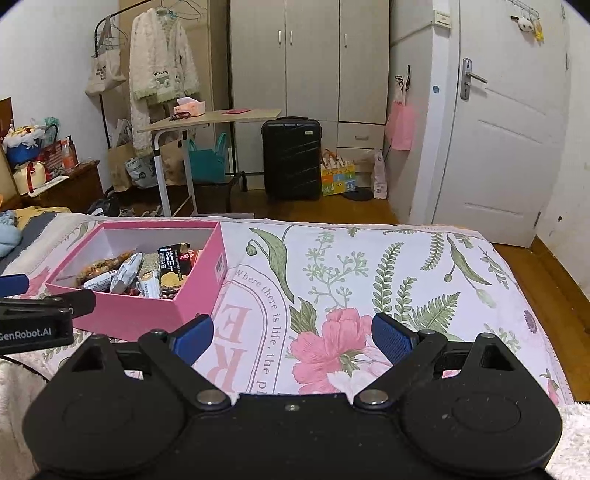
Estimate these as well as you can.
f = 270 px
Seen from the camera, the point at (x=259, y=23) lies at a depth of 128 centimetres.
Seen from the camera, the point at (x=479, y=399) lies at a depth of 5 centimetres.
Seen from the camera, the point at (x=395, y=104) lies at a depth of 140 centimetres.
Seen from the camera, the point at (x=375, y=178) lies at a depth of 182 centimetres.
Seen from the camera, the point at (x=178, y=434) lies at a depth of 4 centimetres.
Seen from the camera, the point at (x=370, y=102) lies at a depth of 163 centimetres.
